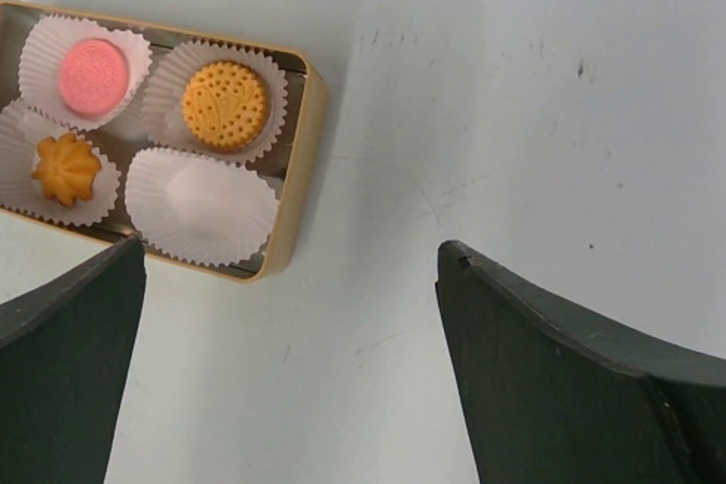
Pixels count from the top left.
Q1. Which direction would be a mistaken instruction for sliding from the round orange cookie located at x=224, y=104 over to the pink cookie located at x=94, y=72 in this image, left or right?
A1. Right.

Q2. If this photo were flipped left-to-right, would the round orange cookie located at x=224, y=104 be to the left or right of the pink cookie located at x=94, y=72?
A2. Left.

